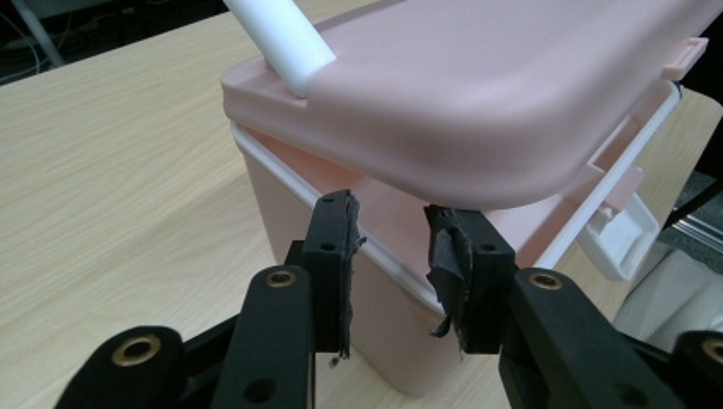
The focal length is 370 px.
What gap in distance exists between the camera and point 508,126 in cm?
9.9

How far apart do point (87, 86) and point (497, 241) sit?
0.50 meters

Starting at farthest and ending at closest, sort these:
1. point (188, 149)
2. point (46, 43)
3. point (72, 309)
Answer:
point (46, 43) → point (188, 149) → point (72, 309)

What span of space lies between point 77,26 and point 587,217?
219.5 centimetres

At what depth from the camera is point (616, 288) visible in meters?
0.27

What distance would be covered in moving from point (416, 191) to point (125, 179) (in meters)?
0.32

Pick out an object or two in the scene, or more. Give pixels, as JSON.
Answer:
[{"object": "box wall", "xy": [384, 288]}]

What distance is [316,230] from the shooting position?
84 millimetres

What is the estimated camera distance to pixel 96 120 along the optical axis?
14.87 inches

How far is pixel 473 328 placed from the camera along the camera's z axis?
7.6cm

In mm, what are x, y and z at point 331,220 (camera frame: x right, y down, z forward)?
(-7, 4, 89)

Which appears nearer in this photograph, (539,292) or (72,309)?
(539,292)

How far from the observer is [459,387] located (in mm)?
227

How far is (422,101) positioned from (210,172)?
0.28m

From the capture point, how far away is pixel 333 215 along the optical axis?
92mm

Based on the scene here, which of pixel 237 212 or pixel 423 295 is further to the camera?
pixel 237 212

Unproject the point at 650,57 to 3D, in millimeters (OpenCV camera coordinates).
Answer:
(121, -62, 153)

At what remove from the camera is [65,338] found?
0.24m
